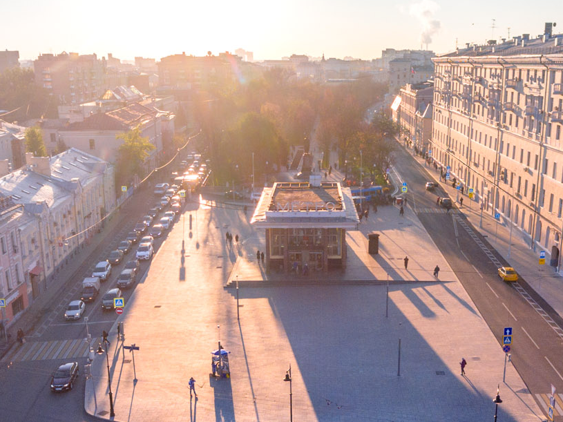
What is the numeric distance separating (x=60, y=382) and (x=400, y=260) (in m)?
40.2

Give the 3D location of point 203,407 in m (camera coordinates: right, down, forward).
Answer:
(-4.79, 12.08, 42.54)

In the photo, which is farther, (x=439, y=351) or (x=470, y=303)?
(x=470, y=303)

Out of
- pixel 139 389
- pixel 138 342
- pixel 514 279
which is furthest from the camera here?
pixel 514 279

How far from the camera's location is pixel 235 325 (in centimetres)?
5651

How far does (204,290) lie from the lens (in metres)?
66.2

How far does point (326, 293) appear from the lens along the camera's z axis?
6506cm

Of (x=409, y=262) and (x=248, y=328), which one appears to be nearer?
(x=248, y=328)

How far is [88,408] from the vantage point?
43.1 m

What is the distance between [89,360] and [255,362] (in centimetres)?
1198

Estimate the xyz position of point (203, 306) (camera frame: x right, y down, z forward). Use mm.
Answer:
(-6797, 8449, 61579)

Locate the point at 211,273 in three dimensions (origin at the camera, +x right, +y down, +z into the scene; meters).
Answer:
(-7.12, 6.48, 71.97)

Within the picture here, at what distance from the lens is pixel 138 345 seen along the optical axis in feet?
173

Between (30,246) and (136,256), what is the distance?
44.3ft

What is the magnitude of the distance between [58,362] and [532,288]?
1674 inches

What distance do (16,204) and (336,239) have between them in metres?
29.5

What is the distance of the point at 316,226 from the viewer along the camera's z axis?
6866cm

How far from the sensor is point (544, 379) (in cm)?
4540

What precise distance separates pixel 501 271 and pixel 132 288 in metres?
35.7

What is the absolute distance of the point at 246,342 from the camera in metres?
52.8

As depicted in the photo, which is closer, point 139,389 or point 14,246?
point 139,389

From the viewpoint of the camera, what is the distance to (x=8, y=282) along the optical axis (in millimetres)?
59496

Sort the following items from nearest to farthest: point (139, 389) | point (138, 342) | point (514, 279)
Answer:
point (139, 389) < point (138, 342) < point (514, 279)
